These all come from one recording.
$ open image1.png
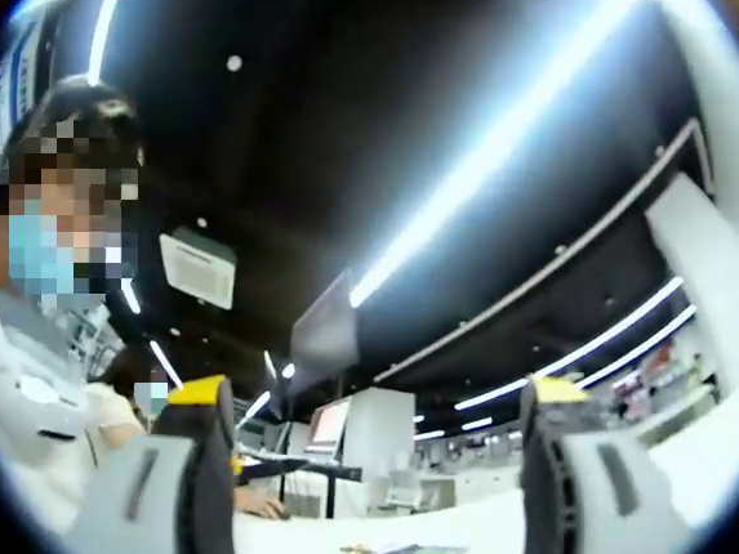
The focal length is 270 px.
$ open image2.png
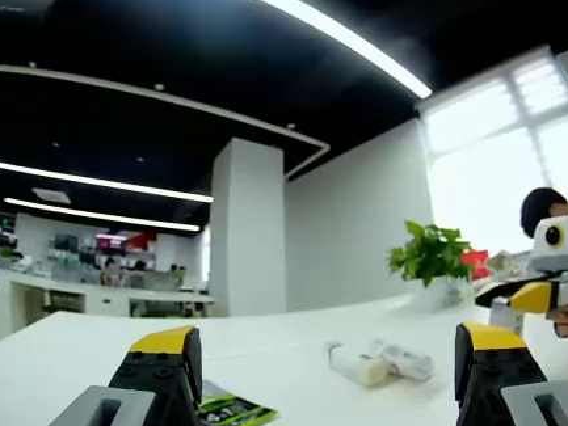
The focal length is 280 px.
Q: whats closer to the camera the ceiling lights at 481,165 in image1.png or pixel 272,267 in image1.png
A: the ceiling lights at 481,165 in image1.png
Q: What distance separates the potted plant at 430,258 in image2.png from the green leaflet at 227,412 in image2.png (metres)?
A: 0.93 m
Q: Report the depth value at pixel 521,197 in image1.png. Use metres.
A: 2.04 m
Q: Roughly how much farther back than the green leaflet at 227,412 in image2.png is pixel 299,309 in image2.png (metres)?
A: 3.64 m
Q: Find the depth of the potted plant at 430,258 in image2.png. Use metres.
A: 0.94 m
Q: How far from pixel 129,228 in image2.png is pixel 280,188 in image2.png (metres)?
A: 3.90 m
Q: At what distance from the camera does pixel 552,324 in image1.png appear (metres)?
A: 3.17 m
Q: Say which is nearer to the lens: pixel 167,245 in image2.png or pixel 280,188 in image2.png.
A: pixel 280,188 in image2.png
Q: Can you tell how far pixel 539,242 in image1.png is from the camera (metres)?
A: 2.35 m
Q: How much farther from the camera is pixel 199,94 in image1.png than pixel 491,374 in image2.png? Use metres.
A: 1.39 m
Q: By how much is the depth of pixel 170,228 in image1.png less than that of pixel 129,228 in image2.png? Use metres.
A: 2.95 m
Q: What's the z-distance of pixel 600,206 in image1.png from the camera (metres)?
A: 1.90 m
